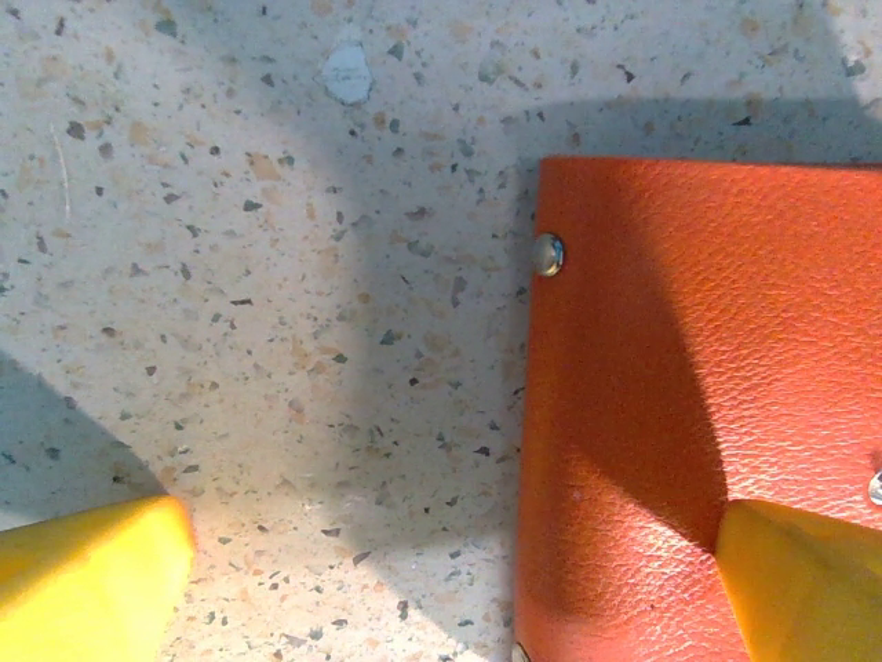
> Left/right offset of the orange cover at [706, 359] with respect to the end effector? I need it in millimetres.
right 38 mm
